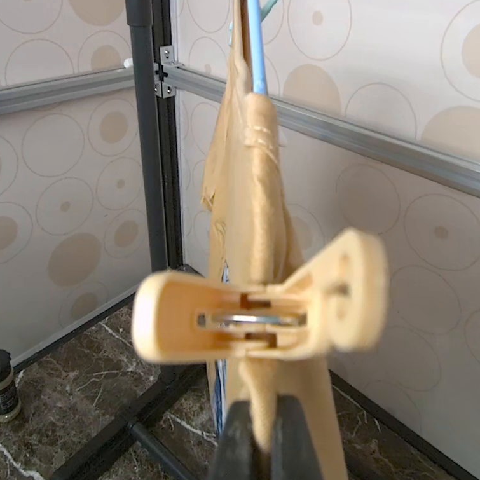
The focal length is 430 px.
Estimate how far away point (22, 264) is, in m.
0.740
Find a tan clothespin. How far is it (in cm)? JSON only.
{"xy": [200, 319], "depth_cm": 8.1}
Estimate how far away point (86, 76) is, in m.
0.700
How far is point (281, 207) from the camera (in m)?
0.108
